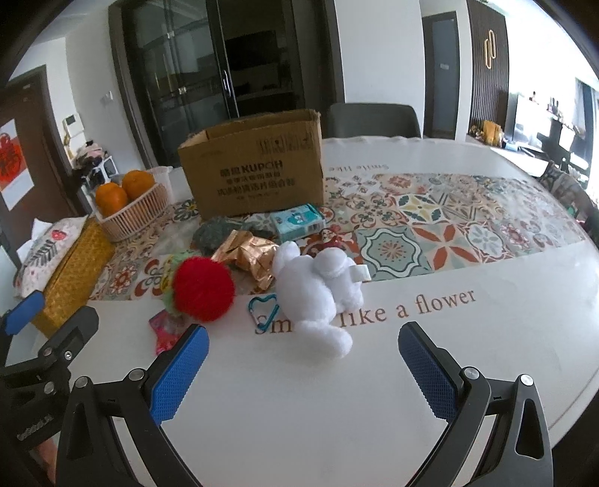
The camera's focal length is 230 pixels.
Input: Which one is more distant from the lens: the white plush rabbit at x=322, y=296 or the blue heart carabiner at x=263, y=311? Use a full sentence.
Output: Of the pair the white plush rabbit at x=322, y=296 and the blue heart carabiner at x=263, y=311, the one farther out is the blue heart carabiner.
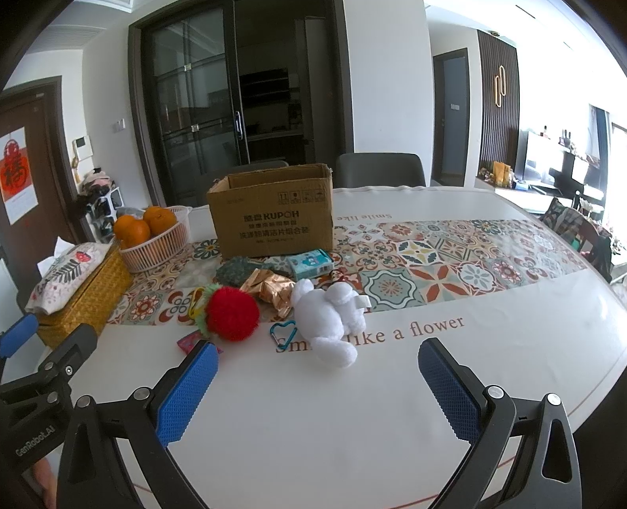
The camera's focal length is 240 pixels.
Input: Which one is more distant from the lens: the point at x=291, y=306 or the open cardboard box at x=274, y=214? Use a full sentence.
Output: Of the pair the point at x=291, y=306 and the open cardboard box at x=274, y=214, the one farther out is the open cardboard box at x=274, y=214.
